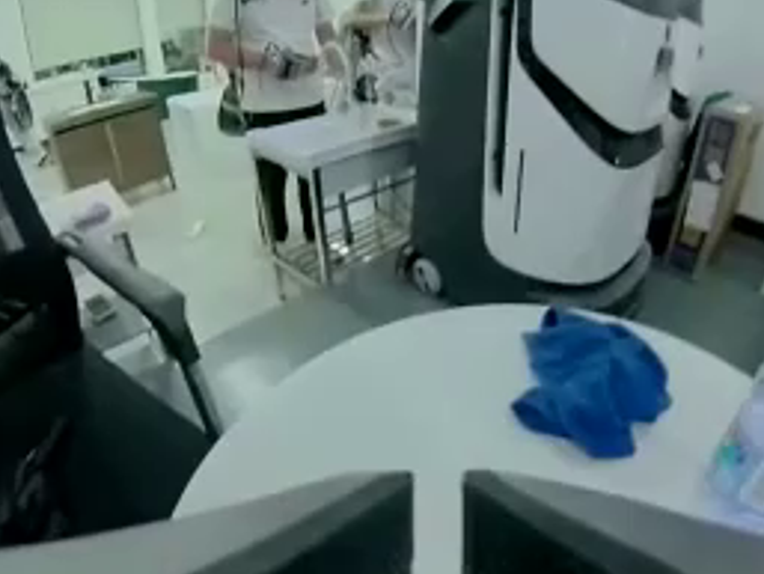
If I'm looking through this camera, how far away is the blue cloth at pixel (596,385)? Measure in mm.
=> 300
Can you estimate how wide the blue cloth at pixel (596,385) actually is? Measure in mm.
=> 113
